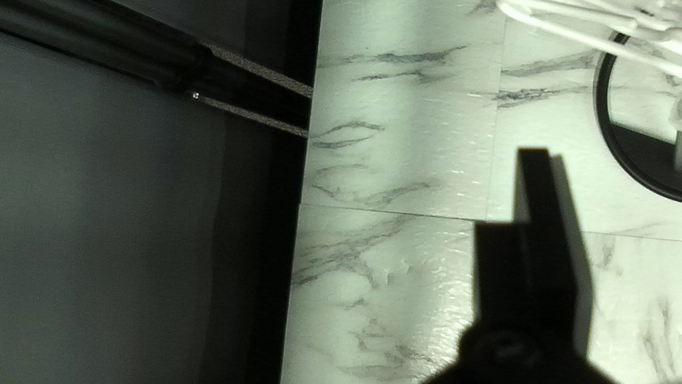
Question: Depth estimate for point (59, 338), please. Use a full sentence.
Answer: Looking through the camera, point (59, 338) is about 0.631 m away.

Question: camera to point (264, 320) distance pls
Use a full sentence.
Answer: The range from the camera to point (264, 320) is 0.875 m.

Question: Depth of point (402, 249) from the viewer? Use a full sentence.
Answer: Relative to the camera, point (402, 249) sits at a depth of 0.677 m.

